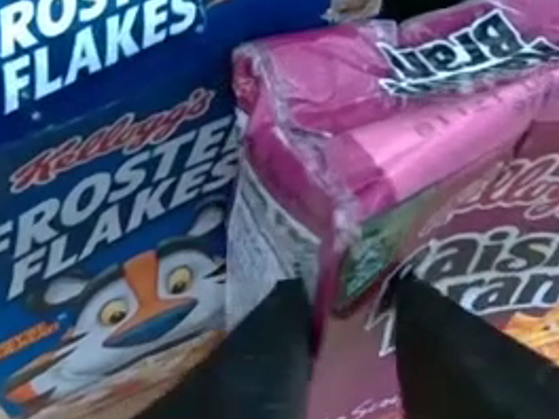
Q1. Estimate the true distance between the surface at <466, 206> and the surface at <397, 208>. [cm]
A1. 1.6

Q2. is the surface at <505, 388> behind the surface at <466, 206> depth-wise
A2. nope

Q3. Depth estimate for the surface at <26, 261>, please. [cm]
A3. 11.1

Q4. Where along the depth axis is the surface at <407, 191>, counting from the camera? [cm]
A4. 8.5

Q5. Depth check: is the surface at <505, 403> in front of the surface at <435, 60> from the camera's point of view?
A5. yep

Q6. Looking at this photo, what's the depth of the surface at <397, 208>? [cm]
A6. 8.6

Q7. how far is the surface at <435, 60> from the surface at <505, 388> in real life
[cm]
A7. 4.8

